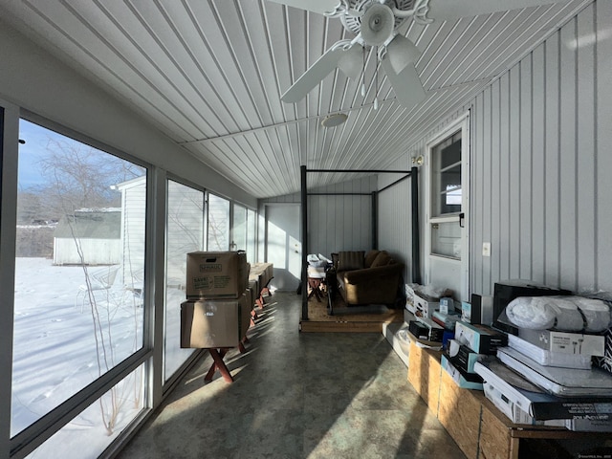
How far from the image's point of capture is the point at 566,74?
1.50 m

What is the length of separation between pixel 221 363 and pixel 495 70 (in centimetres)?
356

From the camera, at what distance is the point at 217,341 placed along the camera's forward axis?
2178 mm

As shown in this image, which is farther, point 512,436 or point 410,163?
point 410,163

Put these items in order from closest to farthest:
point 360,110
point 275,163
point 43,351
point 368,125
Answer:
point 43,351
point 360,110
point 368,125
point 275,163

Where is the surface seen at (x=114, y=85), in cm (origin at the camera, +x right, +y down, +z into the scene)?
(-112, -84, 140)

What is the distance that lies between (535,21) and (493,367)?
2101mm

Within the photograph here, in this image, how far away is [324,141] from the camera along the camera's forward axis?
294cm

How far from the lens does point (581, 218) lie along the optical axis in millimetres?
1423

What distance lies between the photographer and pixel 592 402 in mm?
1156

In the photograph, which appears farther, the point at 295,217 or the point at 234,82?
the point at 295,217

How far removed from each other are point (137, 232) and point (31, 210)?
0.75 m

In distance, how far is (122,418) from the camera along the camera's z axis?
1.70 metres

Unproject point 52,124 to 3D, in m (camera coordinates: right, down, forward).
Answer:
(-1.26, -0.52, 1.19)

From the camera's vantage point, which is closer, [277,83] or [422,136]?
[277,83]

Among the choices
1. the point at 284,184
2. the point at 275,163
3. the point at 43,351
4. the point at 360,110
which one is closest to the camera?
the point at 43,351

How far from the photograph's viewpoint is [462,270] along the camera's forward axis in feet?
8.45

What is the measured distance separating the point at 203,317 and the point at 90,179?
1.37 meters

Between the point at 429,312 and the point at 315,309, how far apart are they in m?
1.93

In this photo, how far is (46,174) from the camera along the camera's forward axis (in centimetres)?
119

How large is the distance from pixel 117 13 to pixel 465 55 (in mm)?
2038

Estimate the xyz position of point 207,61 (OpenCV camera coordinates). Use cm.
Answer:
(-54, -92, 131)

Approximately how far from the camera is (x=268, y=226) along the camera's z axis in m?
6.04
